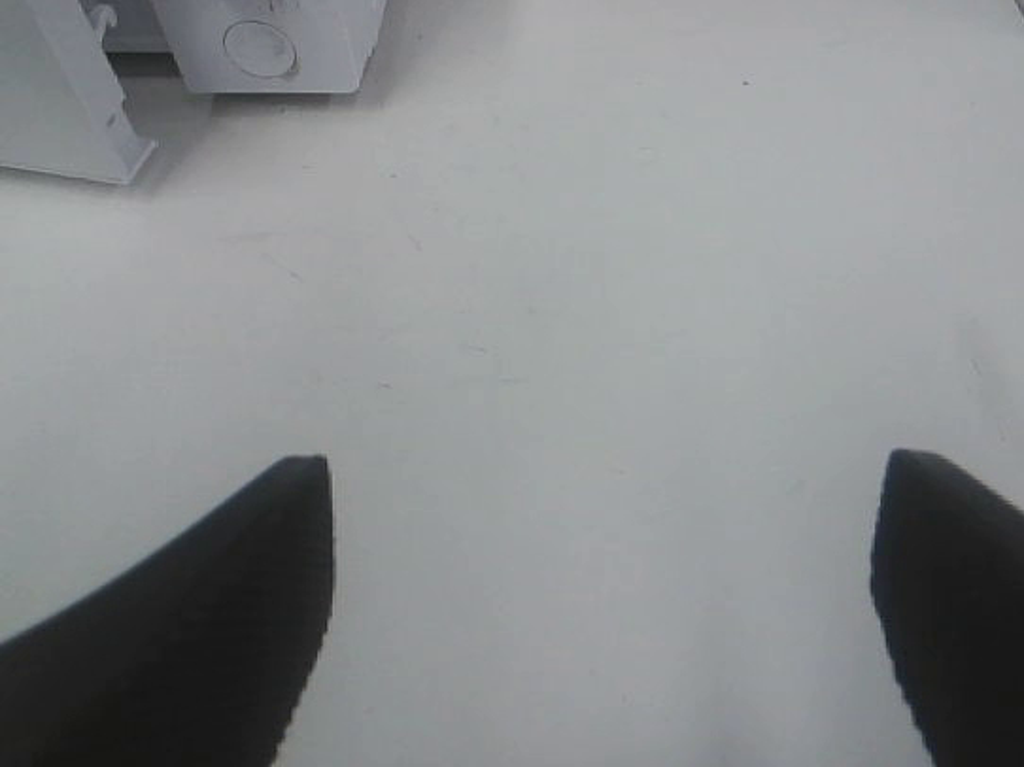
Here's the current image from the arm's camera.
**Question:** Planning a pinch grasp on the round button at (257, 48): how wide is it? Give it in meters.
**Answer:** Approximately 0.035 meters.

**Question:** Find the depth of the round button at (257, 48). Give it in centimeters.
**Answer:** Approximately 48.9 centimeters.

